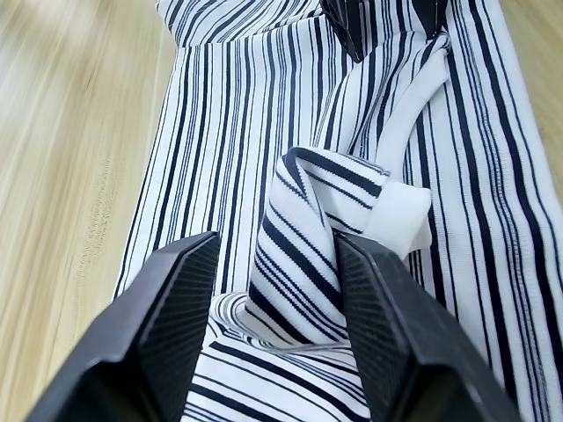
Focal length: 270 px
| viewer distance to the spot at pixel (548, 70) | 13.7 cm |
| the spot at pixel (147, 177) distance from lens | 21.9 cm |
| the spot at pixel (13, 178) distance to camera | 29.9 cm |
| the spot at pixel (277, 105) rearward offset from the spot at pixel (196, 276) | 11.7 cm |
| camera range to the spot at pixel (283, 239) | 9.7 cm |
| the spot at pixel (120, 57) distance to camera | 31.5 cm |
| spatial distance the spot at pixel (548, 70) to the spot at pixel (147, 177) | 26.8 cm |
